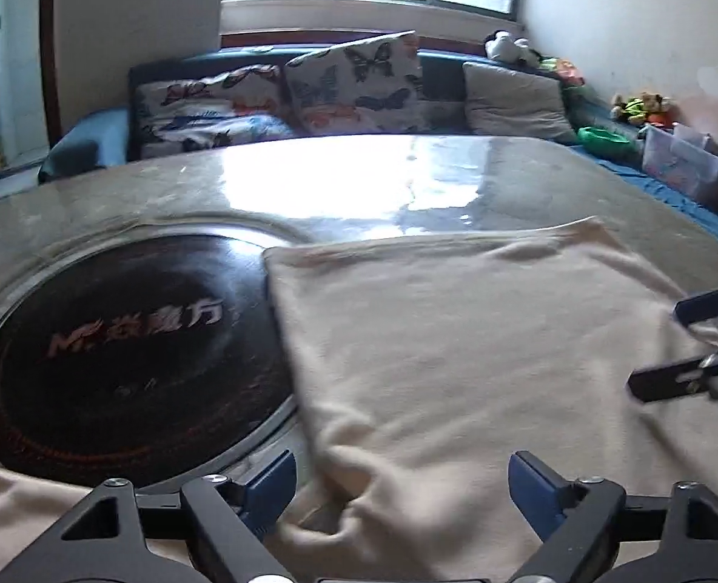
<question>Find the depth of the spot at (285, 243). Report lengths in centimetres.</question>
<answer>32.7 cm</answer>
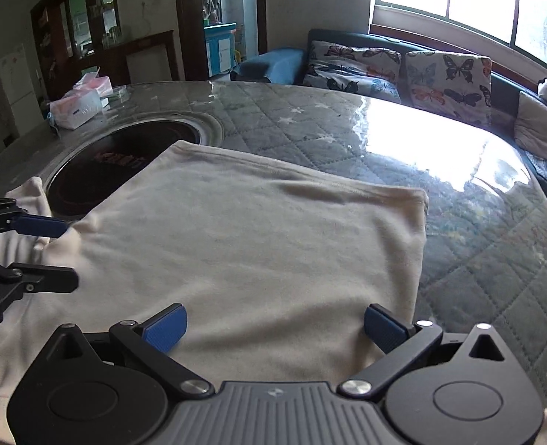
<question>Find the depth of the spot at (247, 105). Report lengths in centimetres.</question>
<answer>42.0 cm</answer>
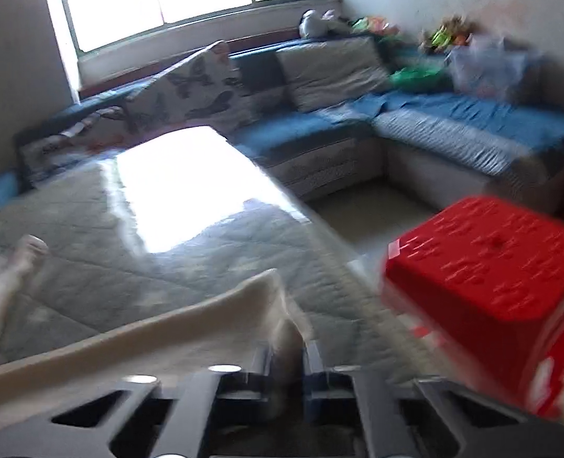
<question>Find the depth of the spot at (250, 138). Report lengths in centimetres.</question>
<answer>174.1 cm</answer>
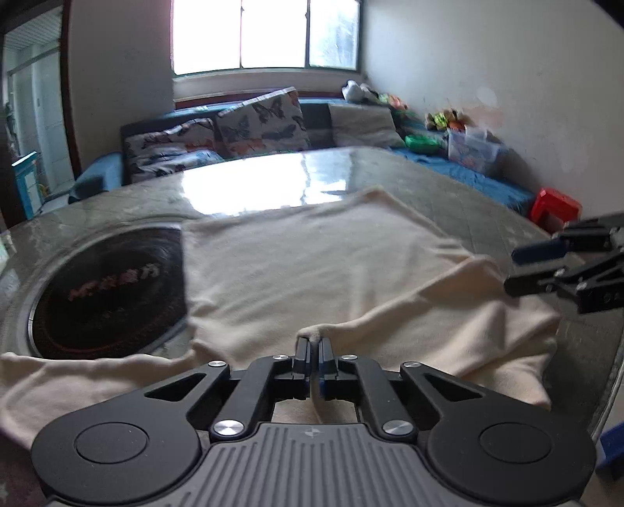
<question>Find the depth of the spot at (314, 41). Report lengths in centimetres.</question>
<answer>232.6 cm</answer>
